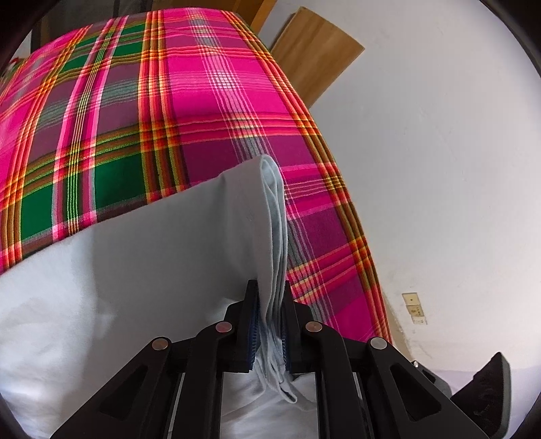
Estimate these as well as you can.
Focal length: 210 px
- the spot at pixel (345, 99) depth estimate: 657 millimetres
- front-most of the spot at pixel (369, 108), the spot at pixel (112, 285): the spot at pixel (112, 285)
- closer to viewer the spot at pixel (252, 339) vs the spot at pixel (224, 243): the spot at pixel (252, 339)
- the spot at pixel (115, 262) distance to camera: 90 millimetres
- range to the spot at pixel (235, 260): 110 millimetres
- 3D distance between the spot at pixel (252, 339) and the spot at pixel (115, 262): 84 millimetres
